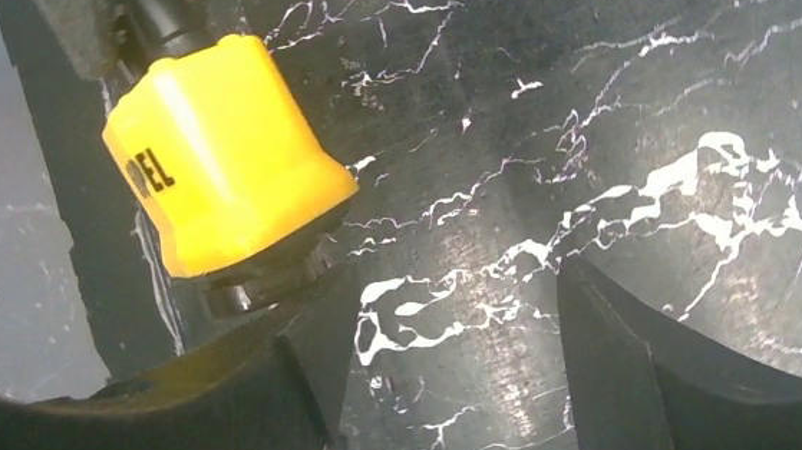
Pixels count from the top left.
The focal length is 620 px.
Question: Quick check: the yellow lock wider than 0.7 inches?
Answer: yes

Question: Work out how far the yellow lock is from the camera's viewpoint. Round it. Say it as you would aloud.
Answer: four inches

